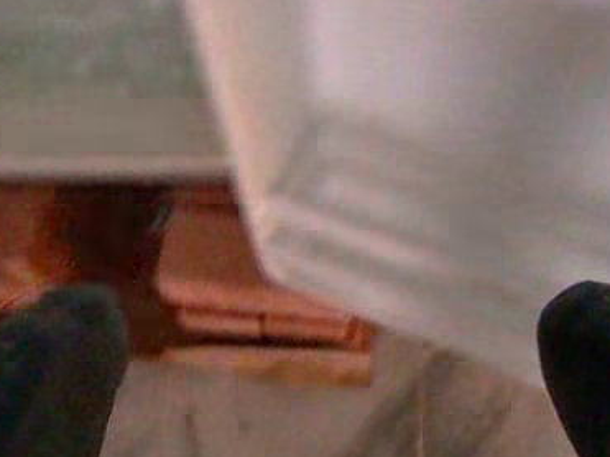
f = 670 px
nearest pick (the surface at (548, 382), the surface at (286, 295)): surface at (548, 382)
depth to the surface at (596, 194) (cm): 40.7
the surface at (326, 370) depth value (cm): 73.3
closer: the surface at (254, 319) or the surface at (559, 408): surface at (559, 408)
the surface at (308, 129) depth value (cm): 45.0
